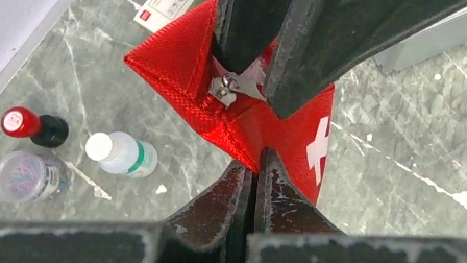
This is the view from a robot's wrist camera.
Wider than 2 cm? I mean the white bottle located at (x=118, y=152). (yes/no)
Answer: Yes
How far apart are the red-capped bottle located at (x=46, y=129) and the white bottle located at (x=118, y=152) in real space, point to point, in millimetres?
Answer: 142 mm
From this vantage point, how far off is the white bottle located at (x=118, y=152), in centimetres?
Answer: 42.8 cm
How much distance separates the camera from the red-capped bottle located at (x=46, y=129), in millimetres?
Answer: 502 mm
